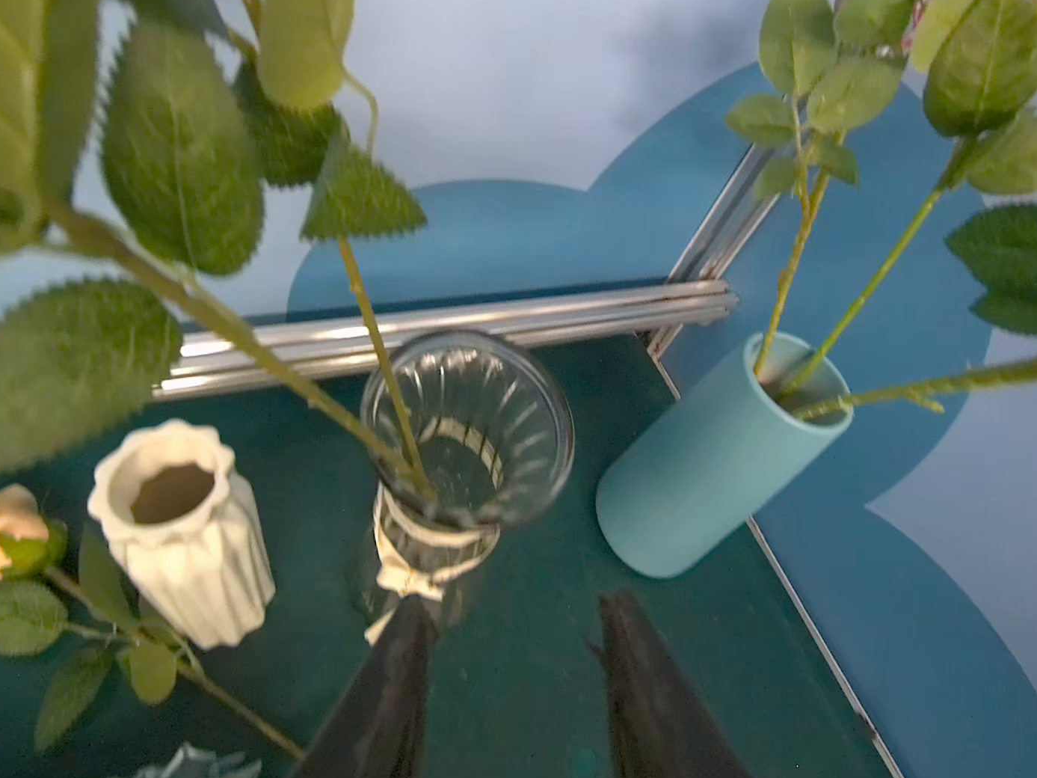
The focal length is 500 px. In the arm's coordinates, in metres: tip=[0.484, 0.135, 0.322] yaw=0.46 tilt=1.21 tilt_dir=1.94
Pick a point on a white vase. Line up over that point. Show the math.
White vase: at (193, 553)
Where the gripper would land: (392, 776)
Offset right in the picture ≈ -0.108 m
Offset up in the picture ≈ 0.060 m
Picture right, in the arm's axes = (cos(yaw), sin(yaw)) = (cos(0.46), sin(0.46)) = (0.896, 0.444)
Picture up, in the arm's axes = (-sin(yaw), cos(yaw)) = (-0.444, 0.896)
Move = offset right × picture right + offset up × picture up = -0.108 × (0.896, 0.444) + 0.060 × (-0.444, 0.896) = (-0.123, 0.006) m
Goal = tip + move = (0.484, 0.135) + (-0.123, 0.006) = (0.361, 0.141) m
Length of the move = √((-0.123)² + 0.006²) = 0.123 m
Lined up to begin with (within 0.02 m)? 0.123 ≥ 0.02, so no
